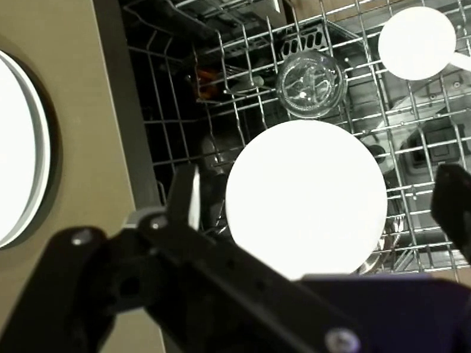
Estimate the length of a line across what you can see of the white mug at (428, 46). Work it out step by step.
Real size ~ 7.9 cm
Opposite edges: (423, 6), (432, 76)
Apparent size = sqrt((432 - 423)**2 + (76 - 6)**2) = 71 px
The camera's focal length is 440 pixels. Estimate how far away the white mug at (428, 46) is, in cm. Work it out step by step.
Distance = focal length * real size / apparent size = 440 * 7.9 / 71 = 49.0 cm
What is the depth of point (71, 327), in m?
0.081
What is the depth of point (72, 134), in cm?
39.3
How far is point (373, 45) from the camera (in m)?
0.617
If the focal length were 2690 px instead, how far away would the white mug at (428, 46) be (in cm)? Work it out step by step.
Distance = focal length * real size / apparent size = 2690 * 7.9 / 71 = 299.3 cm
